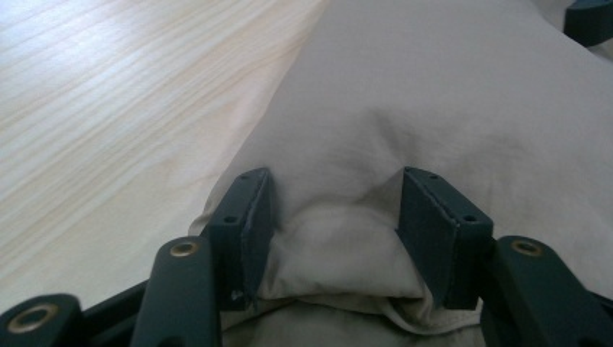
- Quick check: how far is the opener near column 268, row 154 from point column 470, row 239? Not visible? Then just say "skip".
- skip
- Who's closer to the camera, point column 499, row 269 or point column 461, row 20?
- point column 499, row 269
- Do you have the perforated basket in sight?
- no
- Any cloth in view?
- yes
